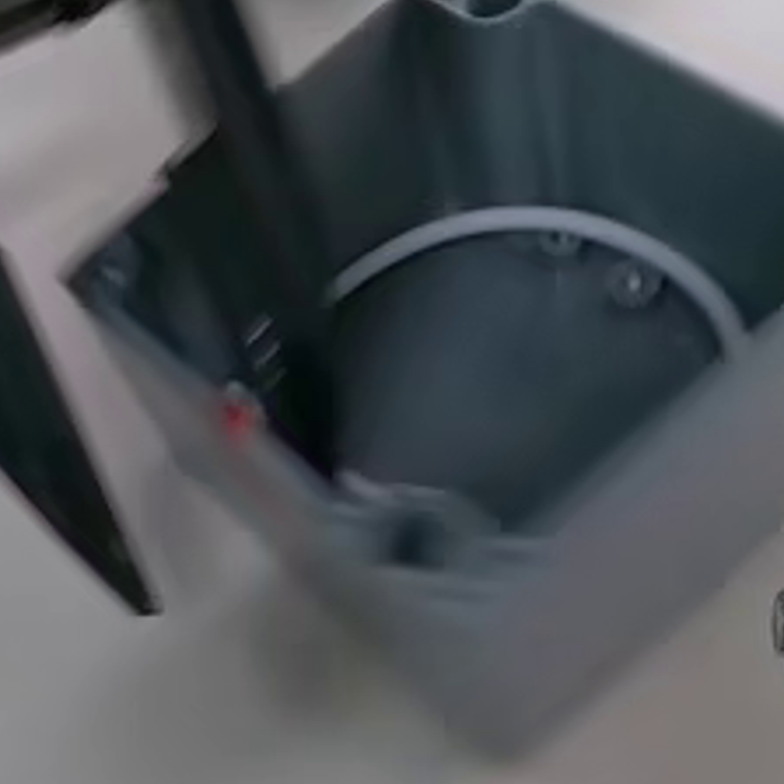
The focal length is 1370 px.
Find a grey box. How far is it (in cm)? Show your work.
Position in the image: (684, 327)
Edge pixels: (299, 85), (766, 534)
Size in the image = sqrt((766 - 299)^2 + (534 - 85)^2) = 648 px
Actual size ≈ 8.5 cm
Distance from the camera = focal length * actual size / size in the image = 1370 * 8.5 / 648 = 18.0 cm
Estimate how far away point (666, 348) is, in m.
0.175
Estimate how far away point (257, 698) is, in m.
0.179
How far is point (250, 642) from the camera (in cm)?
18.4
